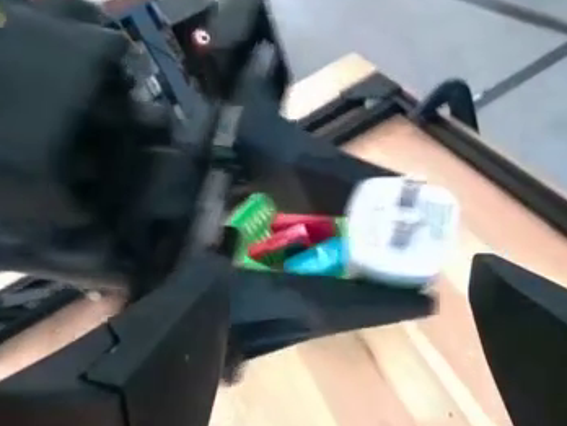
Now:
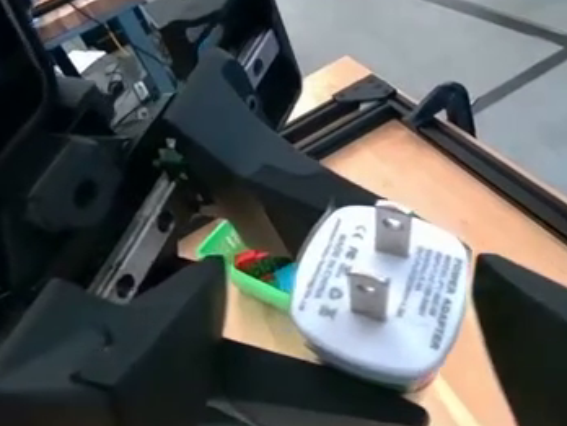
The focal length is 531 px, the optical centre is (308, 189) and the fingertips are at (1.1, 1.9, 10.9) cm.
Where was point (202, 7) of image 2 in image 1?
[228, 35]
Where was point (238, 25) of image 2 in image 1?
[250, 47]
